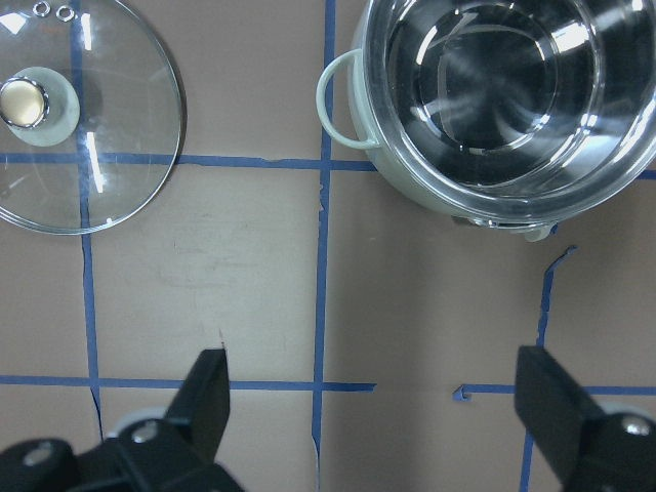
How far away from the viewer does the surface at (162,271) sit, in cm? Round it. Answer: 49 centimeters
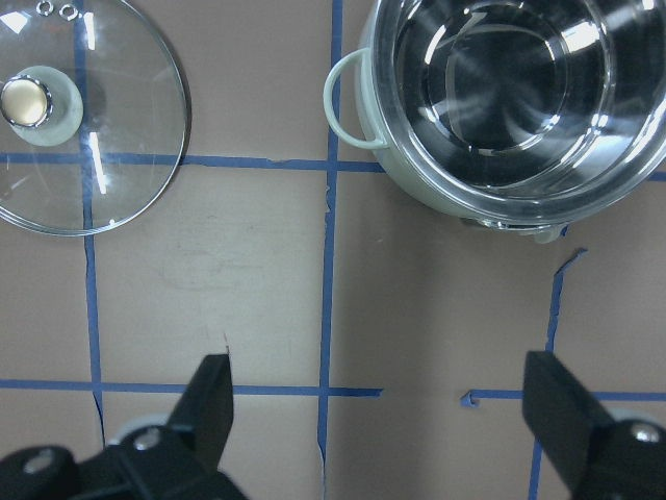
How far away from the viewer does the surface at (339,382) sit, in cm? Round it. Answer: 51 centimeters
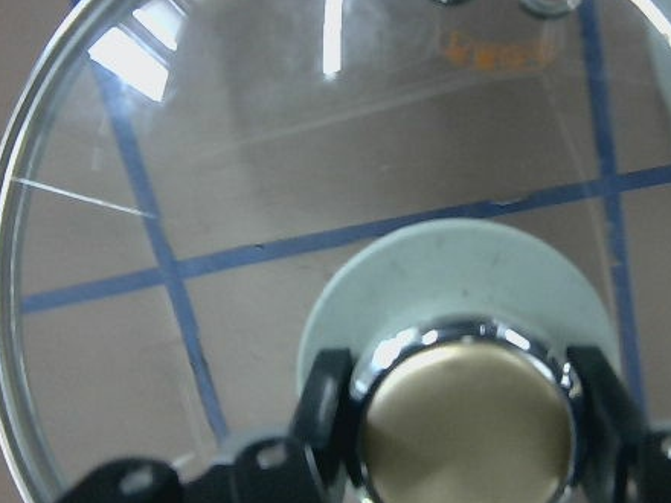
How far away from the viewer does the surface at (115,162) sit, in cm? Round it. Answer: 37 centimeters
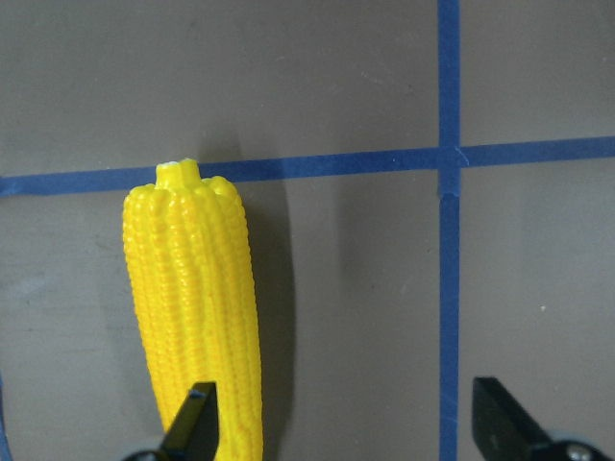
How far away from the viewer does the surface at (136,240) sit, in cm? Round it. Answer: 17 centimeters
